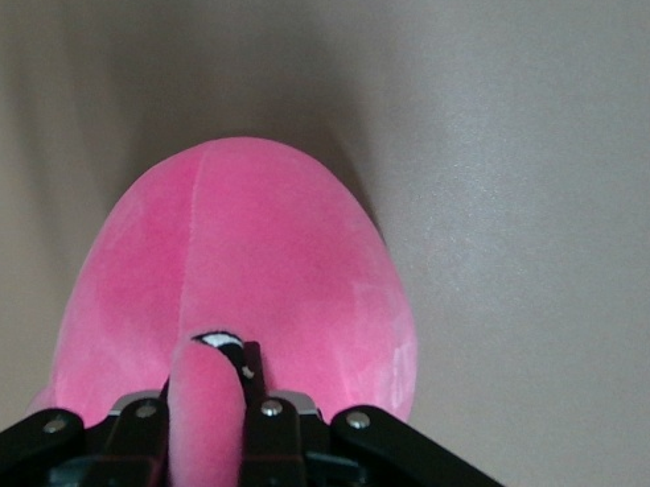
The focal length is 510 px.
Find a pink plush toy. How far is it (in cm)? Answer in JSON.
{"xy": [239, 239], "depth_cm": 18.6}
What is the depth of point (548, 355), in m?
0.263
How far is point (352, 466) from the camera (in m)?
0.104
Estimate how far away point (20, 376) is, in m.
0.343
